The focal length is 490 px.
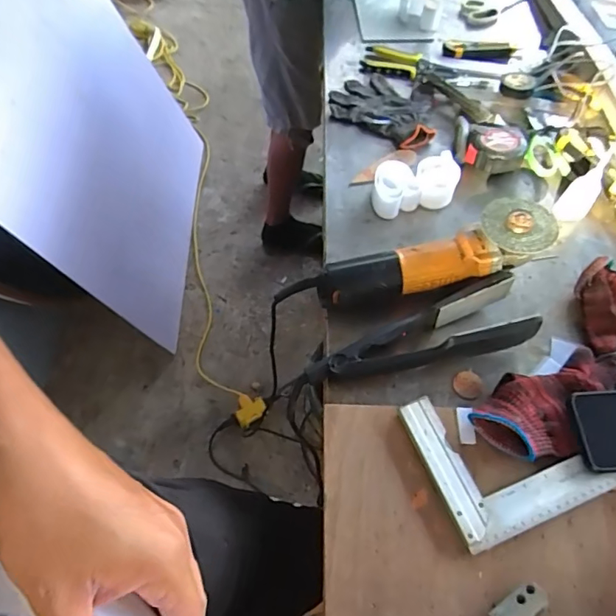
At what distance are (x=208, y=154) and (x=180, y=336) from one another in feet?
2.531

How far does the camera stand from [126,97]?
142.4cm

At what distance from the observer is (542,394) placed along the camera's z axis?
53.1 cm

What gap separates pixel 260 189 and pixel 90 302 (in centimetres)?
75.7

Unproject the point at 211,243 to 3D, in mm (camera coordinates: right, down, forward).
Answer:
(-316, -210, 1593)

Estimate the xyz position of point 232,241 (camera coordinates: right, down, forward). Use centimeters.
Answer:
(-25.5, -22.5, 164.7)

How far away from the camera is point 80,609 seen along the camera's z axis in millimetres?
223

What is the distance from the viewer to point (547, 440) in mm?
507

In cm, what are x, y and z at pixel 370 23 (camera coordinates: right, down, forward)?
(12.6, -57.6, 98.7)

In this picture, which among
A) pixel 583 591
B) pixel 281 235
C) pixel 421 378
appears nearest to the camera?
pixel 583 591

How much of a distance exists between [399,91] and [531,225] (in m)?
0.409

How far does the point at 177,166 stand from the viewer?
161.8 centimetres

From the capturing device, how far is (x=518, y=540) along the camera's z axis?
0.466 m

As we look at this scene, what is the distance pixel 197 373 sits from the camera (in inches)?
53.47

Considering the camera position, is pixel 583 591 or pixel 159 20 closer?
pixel 583 591

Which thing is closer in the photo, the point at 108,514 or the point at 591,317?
the point at 108,514

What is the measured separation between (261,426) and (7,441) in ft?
3.366

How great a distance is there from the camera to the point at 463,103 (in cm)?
83.9

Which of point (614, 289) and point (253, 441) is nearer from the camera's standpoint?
point (614, 289)

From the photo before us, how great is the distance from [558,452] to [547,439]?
0.60 inches

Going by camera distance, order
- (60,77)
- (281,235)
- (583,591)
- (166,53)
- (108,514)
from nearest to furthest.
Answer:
(108,514)
(583,591)
(60,77)
(281,235)
(166,53)

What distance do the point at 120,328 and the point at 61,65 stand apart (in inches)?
26.94

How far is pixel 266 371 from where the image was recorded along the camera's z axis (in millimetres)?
1364
